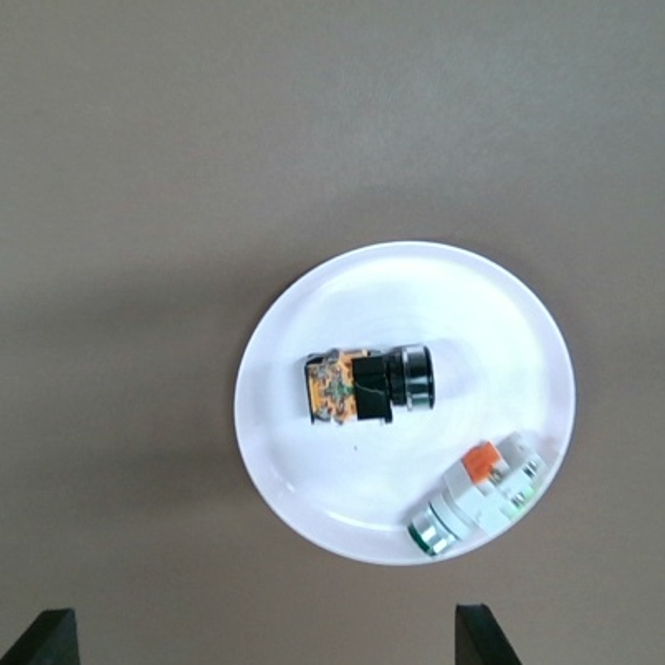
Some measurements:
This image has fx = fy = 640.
Before approaching the orange switch at [364, 384], the arm must first move 4.2 cm to the right and 4.0 cm up.
Before approaching the small white plate at [468, 316], the arm must first move 10.1 cm to the right and 7.5 cm up.
Projected onto the approach axis, the distance from the fingertips to the orange switch at [364, 384] comes to 17.5 cm.
The camera depth at the small white plate at [468, 316] is 35.1 cm.
